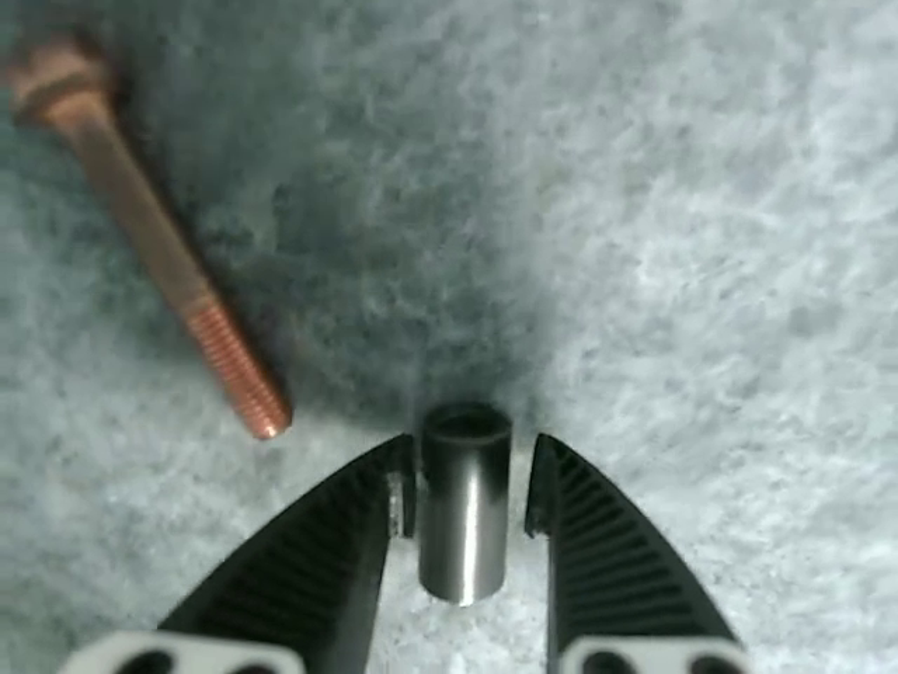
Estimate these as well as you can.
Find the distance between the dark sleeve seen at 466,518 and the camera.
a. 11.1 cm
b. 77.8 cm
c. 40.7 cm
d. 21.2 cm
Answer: a.
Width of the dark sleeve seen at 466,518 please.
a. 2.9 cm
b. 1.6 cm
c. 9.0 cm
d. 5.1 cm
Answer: b.
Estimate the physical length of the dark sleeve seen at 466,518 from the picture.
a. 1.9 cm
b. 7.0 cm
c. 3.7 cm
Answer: c.
